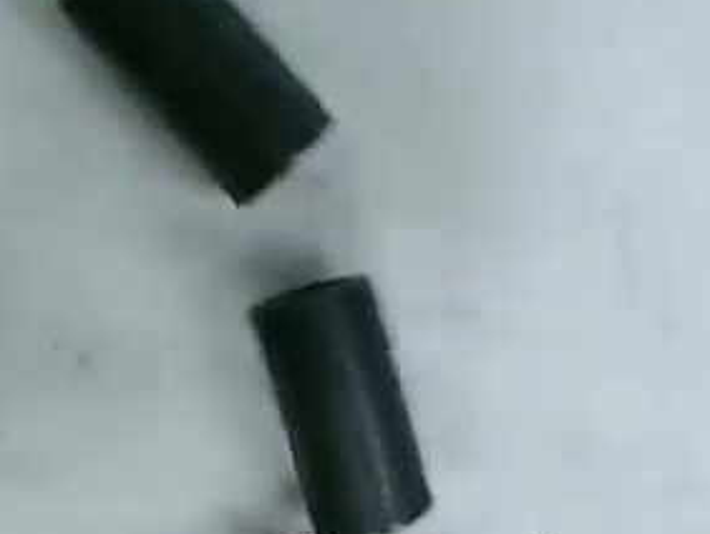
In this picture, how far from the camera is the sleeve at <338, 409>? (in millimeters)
151

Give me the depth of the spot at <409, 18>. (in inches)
6.5

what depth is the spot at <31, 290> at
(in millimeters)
158

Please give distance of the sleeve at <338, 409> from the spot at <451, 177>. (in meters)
0.040

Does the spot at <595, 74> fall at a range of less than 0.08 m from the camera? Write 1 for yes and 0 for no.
0

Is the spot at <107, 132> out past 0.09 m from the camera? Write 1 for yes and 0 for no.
1

